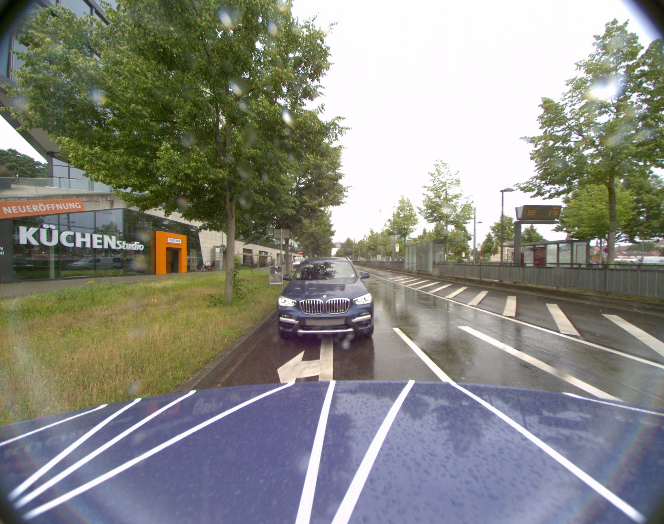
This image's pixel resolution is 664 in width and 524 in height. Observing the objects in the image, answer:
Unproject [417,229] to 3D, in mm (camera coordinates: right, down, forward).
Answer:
(9409, -3941, 26156)

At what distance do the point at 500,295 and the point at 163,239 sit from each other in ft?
85.9

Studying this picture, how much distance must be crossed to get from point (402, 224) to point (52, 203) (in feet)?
87.3

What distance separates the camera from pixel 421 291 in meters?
12.1

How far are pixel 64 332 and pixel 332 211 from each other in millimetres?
34230

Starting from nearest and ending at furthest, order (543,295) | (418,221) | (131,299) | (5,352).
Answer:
(5,352), (131,299), (543,295), (418,221)

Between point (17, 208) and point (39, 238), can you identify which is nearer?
point (17, 208)

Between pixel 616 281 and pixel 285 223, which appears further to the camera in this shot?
pixel 285 223

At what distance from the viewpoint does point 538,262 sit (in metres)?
22.8

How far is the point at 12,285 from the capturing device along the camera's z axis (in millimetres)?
11997

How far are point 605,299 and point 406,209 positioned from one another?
818 inches

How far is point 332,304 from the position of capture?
399cm

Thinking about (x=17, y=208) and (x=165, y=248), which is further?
(x=165, y=248)

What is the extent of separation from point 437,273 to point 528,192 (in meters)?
9.36

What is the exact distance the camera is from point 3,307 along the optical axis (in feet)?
20.0

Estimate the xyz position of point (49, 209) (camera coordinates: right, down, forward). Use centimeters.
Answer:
(-1650, -321, 1353)

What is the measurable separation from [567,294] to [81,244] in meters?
25.6

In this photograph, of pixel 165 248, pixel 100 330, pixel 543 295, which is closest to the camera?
pixel 100 330

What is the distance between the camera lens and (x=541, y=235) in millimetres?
35730

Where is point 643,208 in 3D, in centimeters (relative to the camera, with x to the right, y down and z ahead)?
(3209, -580, 2414)

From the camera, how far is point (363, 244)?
5613 centimetres

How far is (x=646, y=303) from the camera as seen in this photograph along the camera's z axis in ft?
19.6

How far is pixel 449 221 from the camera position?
16272 millimetres
